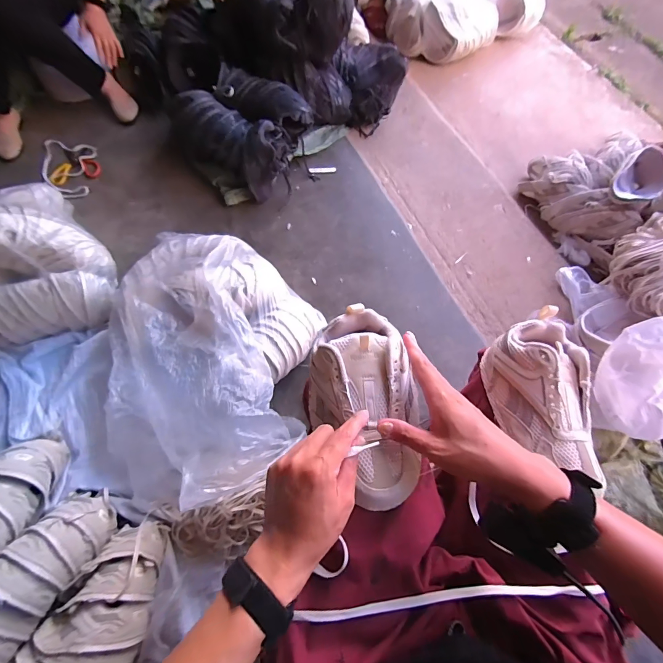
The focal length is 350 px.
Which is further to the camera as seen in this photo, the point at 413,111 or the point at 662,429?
the point at 413,111

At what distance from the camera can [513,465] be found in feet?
0.97

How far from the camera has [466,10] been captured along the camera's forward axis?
1284 millimetres

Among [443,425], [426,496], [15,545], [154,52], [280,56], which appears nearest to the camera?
[443,425]

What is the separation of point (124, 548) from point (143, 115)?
135.0 centimetres

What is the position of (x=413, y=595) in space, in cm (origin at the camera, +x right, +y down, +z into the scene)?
(8.5, 27.4, 35.9)

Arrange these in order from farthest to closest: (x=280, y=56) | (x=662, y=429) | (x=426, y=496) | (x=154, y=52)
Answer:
(x=154, y=52) > (x=280, y=56) > (x=662, y=429) > (x=426, y=496)

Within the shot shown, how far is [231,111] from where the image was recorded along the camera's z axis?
1036 mm

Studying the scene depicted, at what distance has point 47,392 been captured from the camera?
866 mm

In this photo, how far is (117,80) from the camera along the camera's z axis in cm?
117.8

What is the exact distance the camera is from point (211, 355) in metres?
0.72

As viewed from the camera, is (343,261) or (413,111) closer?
(343,261)

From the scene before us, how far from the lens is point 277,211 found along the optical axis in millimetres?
1103

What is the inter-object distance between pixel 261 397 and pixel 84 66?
1.27 metres

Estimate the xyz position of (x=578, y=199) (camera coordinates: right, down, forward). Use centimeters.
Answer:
(75.4, -40.1, 105.4)

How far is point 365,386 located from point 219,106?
106.9 cm

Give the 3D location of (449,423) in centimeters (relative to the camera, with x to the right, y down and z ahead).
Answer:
(11.0, 8.6, 32.3)

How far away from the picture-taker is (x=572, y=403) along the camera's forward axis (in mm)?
406

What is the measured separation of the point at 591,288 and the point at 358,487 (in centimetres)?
97.3

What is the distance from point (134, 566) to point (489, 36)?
206.2 cm

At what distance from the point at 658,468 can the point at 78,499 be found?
1247 millimetres

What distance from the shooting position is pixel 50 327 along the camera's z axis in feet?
2.91
